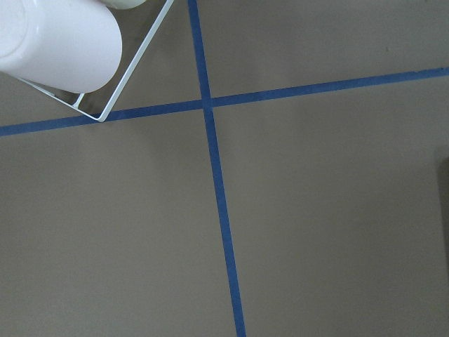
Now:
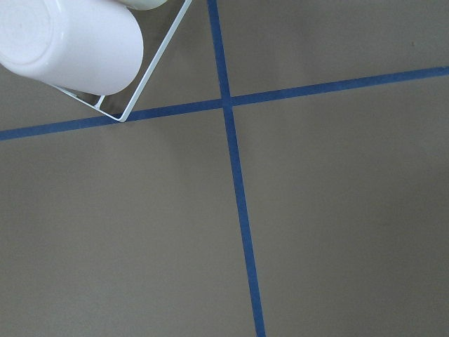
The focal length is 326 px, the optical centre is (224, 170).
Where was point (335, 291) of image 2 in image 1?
[314, 291]
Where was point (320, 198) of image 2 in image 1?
[299, 198]
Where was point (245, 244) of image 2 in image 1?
[225, 245]
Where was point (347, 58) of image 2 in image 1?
[325, 62]
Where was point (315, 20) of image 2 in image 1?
[293, 24]
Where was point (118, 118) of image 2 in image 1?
[97, 117]
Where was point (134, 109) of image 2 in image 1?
[113, 109]
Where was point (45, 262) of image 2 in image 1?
[20, 265]
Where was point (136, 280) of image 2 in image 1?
[114, 282]
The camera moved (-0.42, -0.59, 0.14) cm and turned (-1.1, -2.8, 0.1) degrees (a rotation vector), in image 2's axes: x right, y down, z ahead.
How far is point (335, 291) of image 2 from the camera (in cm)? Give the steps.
In image 1: (314, 291)
Lens distortion: small
Corrected for the turn = (314, 291) rotated by (1.1, 2.8, -0.1) degrees = (331, 285)
Shift in y = 285 − 291 = -6 px, too small to triangulate
Depth by eye ≈ 35.0 cm
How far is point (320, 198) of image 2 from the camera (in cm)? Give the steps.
In image 1: (299, 198)
Lens distortion: small
Corrected for the turn = (299, 198) rotated by (1.1, 2.8, -0.1) degrees = (316, 192)
Shift in y = 192 − 198 = -6 px, too small to triangulate
Depth by eye ≈ 34.7 cm
